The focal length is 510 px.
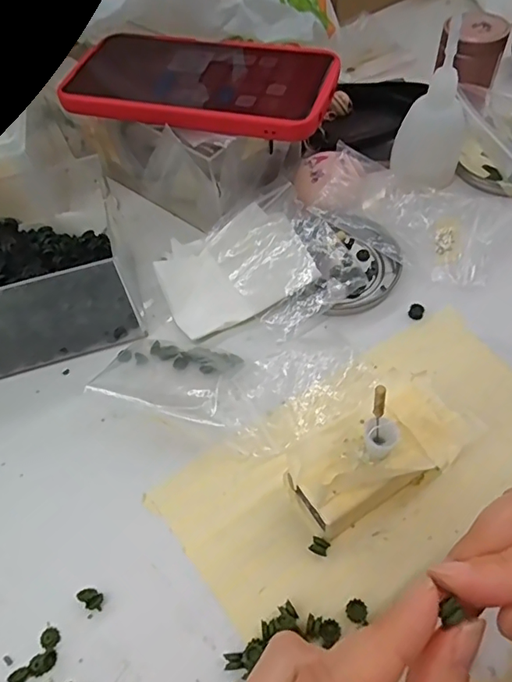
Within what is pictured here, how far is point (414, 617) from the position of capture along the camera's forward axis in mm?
143

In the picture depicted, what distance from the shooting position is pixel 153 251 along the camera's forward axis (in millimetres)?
347

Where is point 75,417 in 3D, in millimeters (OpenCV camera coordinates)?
(-101, 43, 286)

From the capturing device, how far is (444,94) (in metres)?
0.31

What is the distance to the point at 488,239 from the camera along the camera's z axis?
319 mm

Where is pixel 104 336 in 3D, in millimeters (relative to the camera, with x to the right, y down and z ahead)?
(-92, -3, 313)

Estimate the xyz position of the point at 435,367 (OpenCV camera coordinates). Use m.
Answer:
(0.100, 0.015, 0.284)

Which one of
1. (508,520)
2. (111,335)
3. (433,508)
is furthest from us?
(111,335)

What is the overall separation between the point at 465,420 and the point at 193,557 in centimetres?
14.1

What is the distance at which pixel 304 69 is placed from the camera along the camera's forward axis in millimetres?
309

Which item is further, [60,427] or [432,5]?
[432,5]

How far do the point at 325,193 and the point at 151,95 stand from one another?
0.12 metres

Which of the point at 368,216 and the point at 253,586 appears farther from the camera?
the point at 368,216

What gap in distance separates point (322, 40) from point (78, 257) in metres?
0.25

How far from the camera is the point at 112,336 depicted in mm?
314

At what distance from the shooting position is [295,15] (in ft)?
1.22

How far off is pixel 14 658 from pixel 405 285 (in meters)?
0.28

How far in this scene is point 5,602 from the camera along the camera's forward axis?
23.8 cm

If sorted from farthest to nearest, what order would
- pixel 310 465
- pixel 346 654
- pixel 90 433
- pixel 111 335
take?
1. pixel 111 335
2. pixel 90 433
3. pixel 310 465
4. pixel 346 654

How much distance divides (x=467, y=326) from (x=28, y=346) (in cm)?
25.2

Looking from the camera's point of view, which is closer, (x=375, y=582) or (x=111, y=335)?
(x=375, y=582)

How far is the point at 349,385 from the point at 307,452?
0.07m

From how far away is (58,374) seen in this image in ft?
0.99
